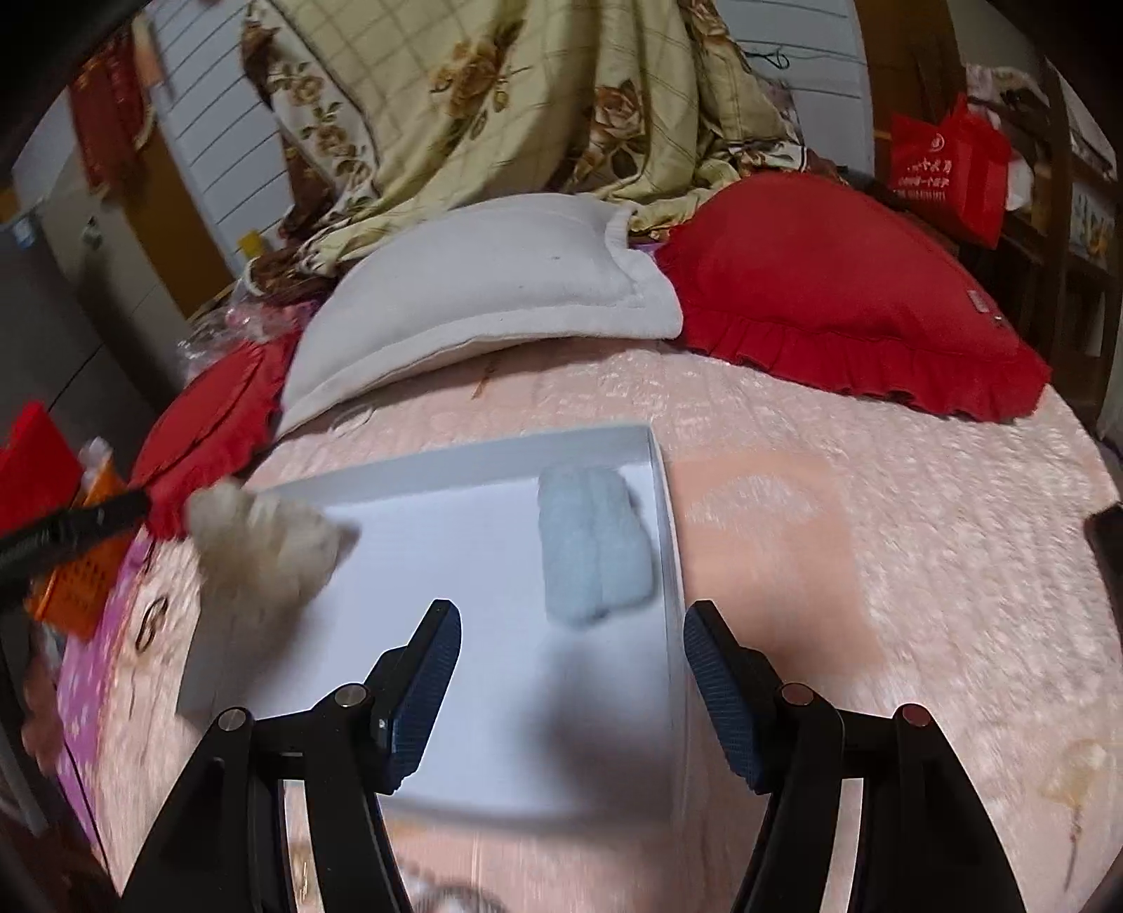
If a push sent the pale blue fluffy scrunchie at pixel <597, 548> sliding away from the cream dotted scrunchie at pixel <267, 548>, which direction would it head from the camera's viewpoint, right or left?
[1] left [2] right
2
Camera's view: is leftward or rightward the way to push the cream dotted scrunchie at pixel <267, 548> so it ends up touching the pale blue fluffy scrunchie at pixel <597, 548>?
[1] leftward [2] rightward
2
